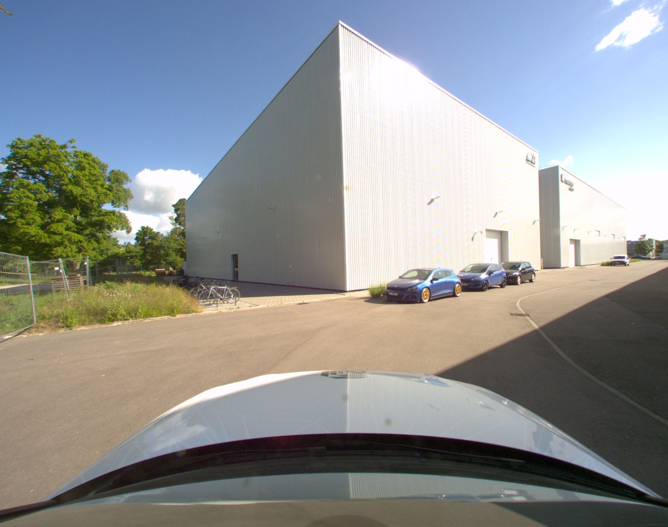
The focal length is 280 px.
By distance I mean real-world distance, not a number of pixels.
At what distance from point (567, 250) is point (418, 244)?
34.9 metres

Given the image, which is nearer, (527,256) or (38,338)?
(38,338)

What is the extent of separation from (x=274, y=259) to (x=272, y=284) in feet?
6.64

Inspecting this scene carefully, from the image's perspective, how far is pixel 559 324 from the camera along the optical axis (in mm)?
6921

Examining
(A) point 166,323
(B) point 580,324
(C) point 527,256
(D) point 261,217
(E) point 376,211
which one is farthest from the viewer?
(C) point 527,256

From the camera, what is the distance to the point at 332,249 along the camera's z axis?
15757 millimetres

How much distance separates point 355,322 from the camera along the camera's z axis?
7.38 metres

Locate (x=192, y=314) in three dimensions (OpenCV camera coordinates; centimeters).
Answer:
(-496, 178, 982)

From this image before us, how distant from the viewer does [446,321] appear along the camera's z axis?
7.56 metres

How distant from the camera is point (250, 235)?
26.1 metres

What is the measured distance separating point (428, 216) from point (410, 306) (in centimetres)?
1120

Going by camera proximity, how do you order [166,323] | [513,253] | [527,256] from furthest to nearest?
[527,256] → [513,253] → [166,323]

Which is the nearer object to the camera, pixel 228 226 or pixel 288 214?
pixel 288 214

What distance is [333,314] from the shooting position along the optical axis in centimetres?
879

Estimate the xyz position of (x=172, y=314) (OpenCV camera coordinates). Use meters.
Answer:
(-5.49, 1.71, 9.55)

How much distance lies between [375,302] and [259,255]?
614 inches

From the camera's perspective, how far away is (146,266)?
79.4 metres

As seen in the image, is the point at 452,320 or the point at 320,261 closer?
the point at 452,320

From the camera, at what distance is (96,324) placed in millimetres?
8291

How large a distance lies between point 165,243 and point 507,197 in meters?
82.6

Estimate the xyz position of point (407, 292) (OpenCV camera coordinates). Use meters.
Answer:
(2.90, 1.11, 10.75)

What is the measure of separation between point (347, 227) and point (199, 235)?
3660 cm

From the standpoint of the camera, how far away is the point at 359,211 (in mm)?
15578
